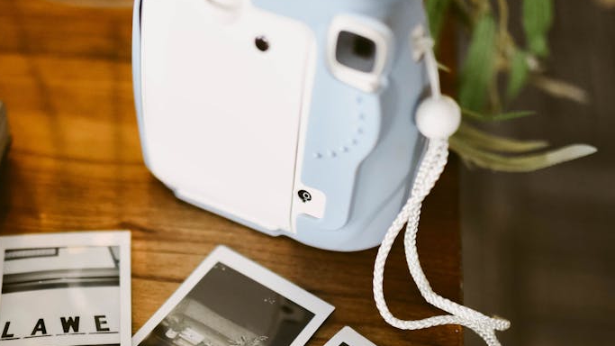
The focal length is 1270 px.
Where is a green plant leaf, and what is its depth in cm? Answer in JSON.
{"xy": [518, 160], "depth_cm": 50.9}
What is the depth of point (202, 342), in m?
0.47
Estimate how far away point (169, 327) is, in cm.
47.1
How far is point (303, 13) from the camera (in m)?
0.41
